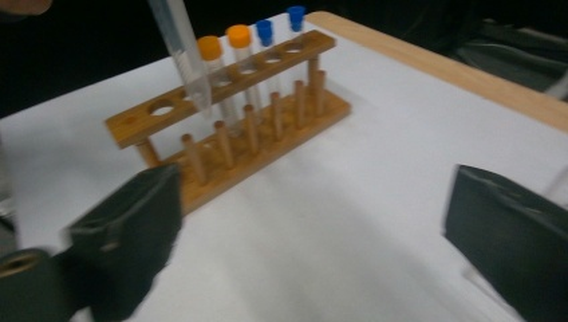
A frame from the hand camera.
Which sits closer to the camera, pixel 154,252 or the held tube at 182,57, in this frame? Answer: Pixel 154,252
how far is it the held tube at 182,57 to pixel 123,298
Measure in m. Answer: Roughly 0.142 m
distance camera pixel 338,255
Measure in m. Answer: Roughly 0.239 m
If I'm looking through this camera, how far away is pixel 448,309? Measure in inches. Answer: Roughly 8.2 in
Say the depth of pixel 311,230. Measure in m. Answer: Roughly 0.256 m
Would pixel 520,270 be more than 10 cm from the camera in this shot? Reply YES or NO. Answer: NO
